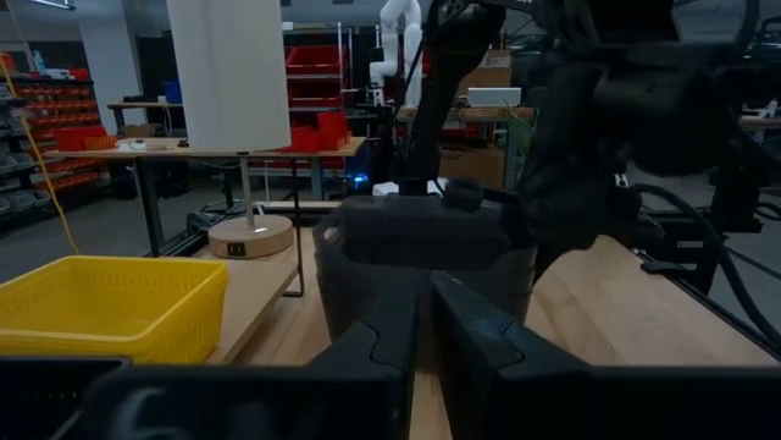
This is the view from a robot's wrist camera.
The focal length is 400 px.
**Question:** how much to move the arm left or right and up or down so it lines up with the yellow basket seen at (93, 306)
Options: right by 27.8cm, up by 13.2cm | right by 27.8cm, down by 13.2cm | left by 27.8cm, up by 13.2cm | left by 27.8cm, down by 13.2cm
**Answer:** left by 27.8cm, down by 13.2cm

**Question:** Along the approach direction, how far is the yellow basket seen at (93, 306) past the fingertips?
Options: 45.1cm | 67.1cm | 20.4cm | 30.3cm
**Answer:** 20.4cm

